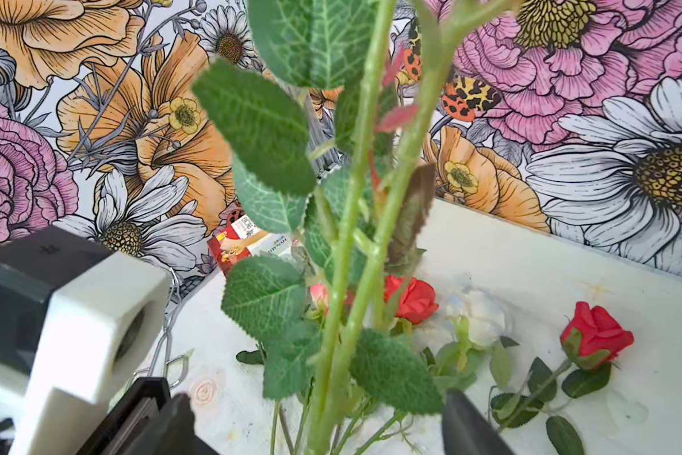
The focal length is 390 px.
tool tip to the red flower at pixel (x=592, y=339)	0.422 m
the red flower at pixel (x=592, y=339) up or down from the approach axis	down
